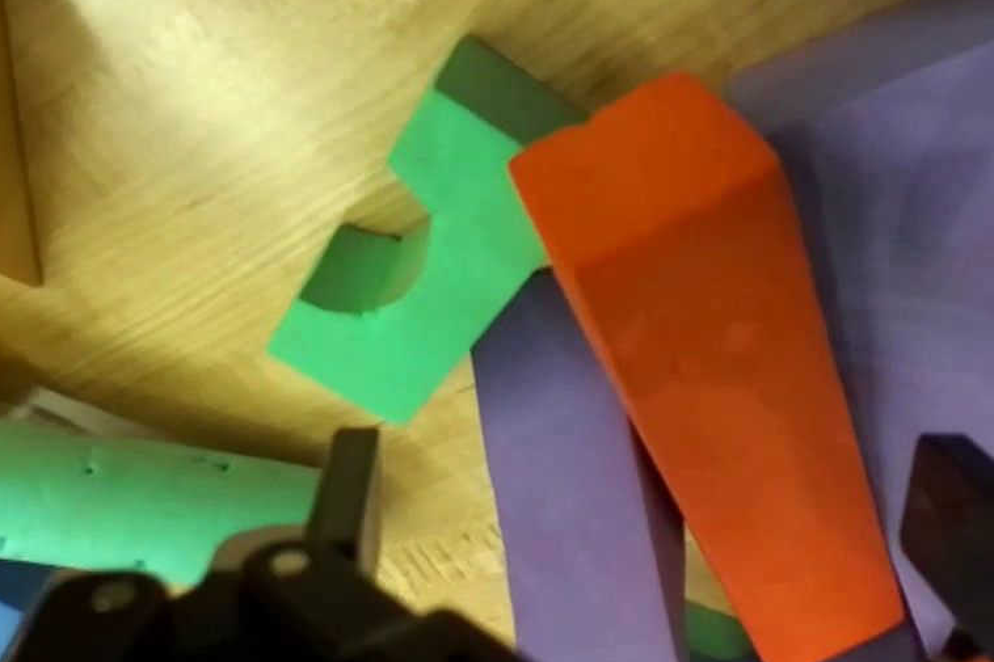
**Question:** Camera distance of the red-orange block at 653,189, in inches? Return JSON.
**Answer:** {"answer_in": 5.8}

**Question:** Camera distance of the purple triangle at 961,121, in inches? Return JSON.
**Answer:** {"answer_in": 6.2}

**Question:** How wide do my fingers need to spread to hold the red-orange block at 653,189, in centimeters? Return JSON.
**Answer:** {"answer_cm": 3.6}

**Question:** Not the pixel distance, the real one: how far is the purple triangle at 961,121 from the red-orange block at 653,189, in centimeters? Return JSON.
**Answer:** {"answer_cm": 5.5}

